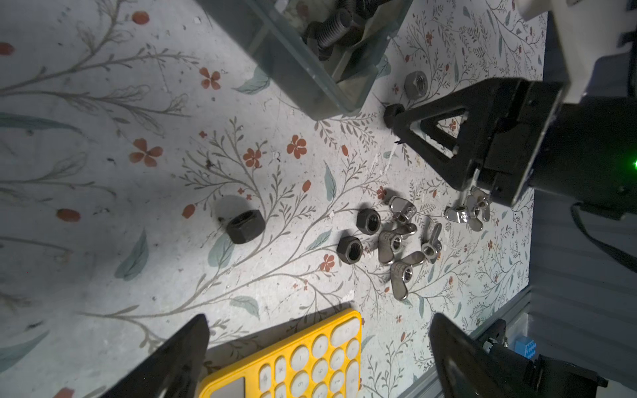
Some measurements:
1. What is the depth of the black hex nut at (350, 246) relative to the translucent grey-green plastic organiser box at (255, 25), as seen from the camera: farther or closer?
Farther
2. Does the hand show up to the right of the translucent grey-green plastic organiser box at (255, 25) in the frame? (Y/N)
Y
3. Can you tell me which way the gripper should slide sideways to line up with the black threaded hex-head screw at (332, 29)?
Right
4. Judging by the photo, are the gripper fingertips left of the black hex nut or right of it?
Left
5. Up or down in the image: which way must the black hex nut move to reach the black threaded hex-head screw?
Up
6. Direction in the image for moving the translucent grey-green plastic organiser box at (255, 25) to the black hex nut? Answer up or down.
Down
